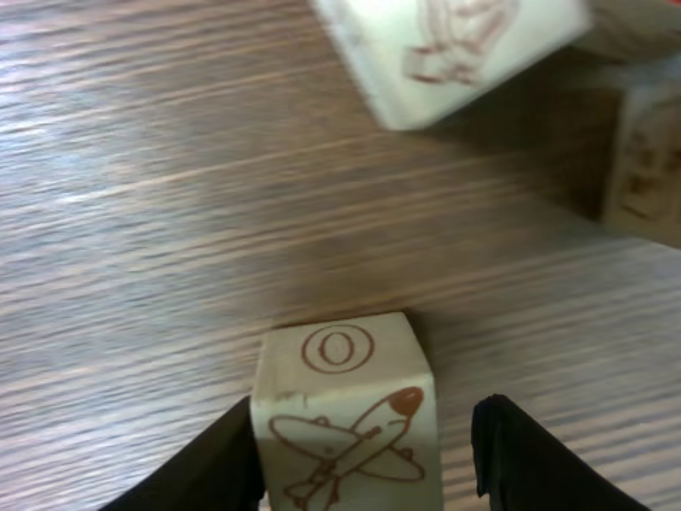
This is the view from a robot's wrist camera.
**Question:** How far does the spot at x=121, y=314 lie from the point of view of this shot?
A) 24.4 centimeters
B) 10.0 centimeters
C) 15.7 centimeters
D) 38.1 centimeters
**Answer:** B

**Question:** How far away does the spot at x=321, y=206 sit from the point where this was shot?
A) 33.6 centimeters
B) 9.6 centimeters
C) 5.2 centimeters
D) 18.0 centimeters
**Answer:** B

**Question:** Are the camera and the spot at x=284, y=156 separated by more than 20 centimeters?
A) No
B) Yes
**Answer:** A

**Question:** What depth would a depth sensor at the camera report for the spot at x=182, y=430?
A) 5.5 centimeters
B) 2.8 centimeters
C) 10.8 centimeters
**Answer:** C

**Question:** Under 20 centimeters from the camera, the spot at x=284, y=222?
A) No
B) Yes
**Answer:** B

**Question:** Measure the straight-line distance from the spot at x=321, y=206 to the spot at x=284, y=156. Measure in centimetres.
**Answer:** 1.2 centimeters.

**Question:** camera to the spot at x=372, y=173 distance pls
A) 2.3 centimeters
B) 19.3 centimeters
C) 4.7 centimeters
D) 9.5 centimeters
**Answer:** D

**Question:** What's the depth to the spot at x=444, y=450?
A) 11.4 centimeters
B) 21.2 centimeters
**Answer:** A

